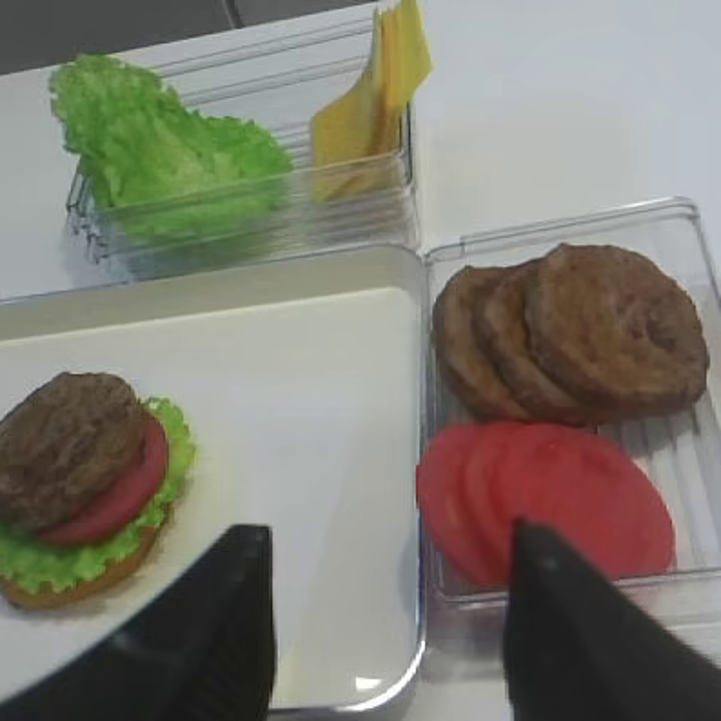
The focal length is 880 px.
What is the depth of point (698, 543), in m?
0.38
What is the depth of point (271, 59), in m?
0.68
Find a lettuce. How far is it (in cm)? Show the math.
Pixel: (146, 149)
Edge pixels: (53, 110), (262, 212)
Apparent size = sqrt((262 - 53)^2 + (212 - 110)^2) = 233 px
Real size: about 13.0 cm
Distance = focal length * real size / apparent size = 880 * 13.0 / 233 = 49.1 cm
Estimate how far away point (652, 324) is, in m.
0.41
